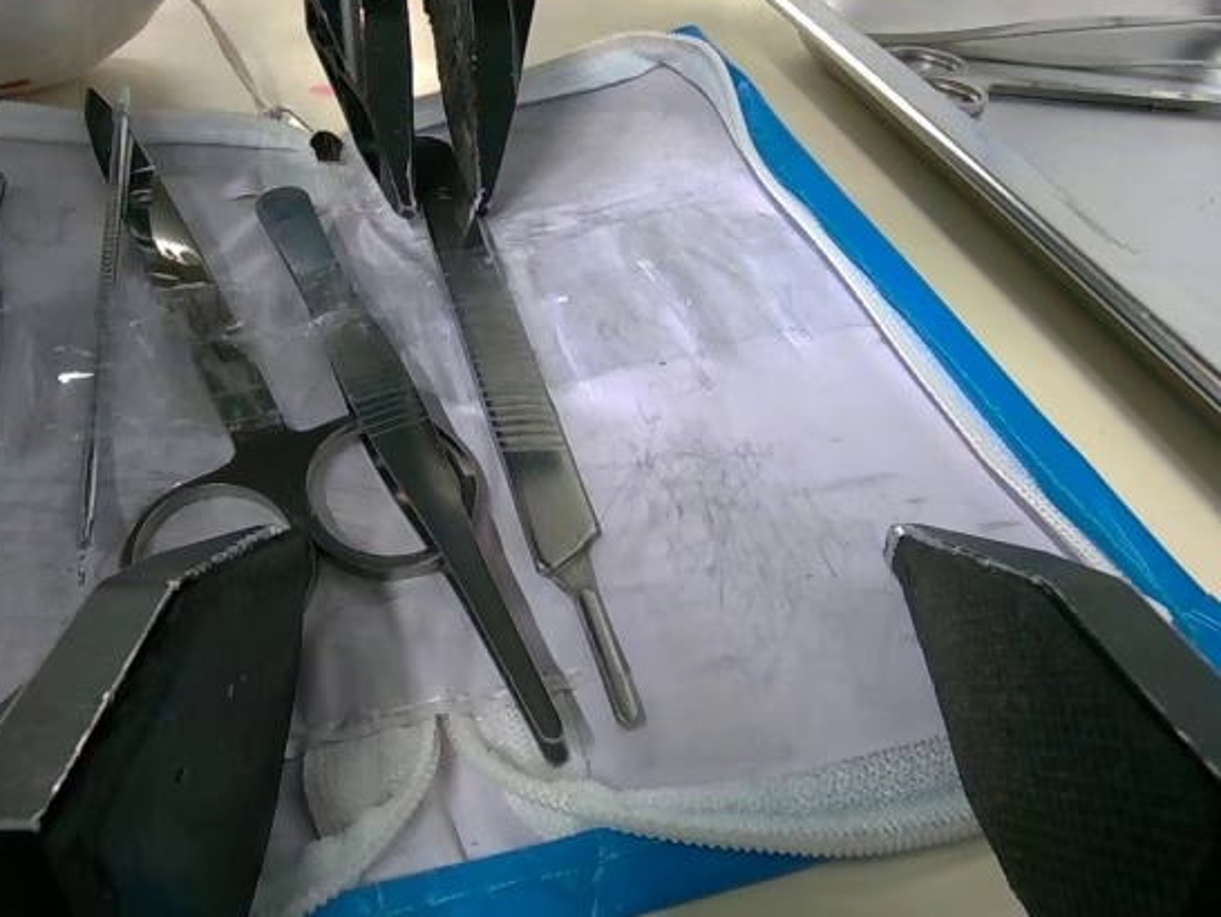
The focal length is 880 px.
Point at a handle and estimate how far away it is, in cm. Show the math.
Pixel: (607, 649)
Opposite edges: (587, 586), (633, 727)
Size in pixels = √((633 − 587)² + (727 − 586)²) = 148 px
Actual size ≈ 1.7 cm
Distance from the camera = focal length × actual size ÷ size in pixels = 880 × 1.7 ÷ 148 = 10.1 cm
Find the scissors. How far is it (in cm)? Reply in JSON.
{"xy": [273, 466], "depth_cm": 11.2}
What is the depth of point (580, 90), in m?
0.173
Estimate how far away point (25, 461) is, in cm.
11.0
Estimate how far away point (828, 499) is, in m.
0.109
